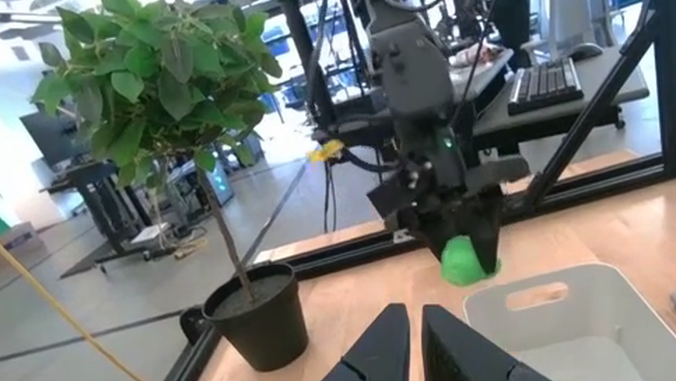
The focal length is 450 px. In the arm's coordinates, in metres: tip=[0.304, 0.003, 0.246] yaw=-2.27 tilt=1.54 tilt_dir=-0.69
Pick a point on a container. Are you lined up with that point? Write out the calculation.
Container: pixel (570, 317)
Where the gripper would land if it went straight down: below the picture
Gap right in the picture ≈ 0.118 m
Gap up in the picture ≈ 0.286 m
Picture right, in the arm's axes = (cos(yaw), sin(yaw)) = (cos(-2.27), sin(-2.27)) = (-0.644, -0.765)
Picture up, in the arm's axes = (-sin(yaw), cos(yaw)) = (0.765, -0.644)
Move = gap right · picture right + gap up · picture up = 0.118 · (-0.644, -0.765) + 0.286 · (0.765, -0.644) = (0.143, -0.274) m
New position = tip + move = (0.304, 0.003) + (0.143, -0.274) = (0.447, -0.271) m
Distance to move = √(0.143² + (-0.274)²) = 0.309 m
Lined up (within 0.02 m)? 0.309 ≥ 0.02, so no
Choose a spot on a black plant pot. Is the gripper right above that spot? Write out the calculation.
Black plant pot: pixel (262, 327)
Where the gripper would land if it went straight down: below the picture
Gap right in the picture ≈ -0.201 m
Gap up in the picture ≈ 0.357 m
Picture right, in the arm's axes = (cos(yaw), sin(yaw)) = (cos(-2.27), sin(-2.27)) = (-0.644, -0.765)
Picture up, in the arm's axes = (-sin(yaw), cos(yaw)) = (0.765, -0.644)
Move = gap right · picture right + gap up · picture up = -0.201 · (-0.644, -0.765) + 0.357 · (0.765, -0.644) = (0.403, -0.076) m
New position = tip + move = (0.304, 0.003) + (0.403, -0.076) = (0.707, -0.073) m
Distance to move = √(0.403² + (-0.076)²) = 0.410 m
Lined up (within 0.02 m)? 0.410 ≥ 0.02, so no
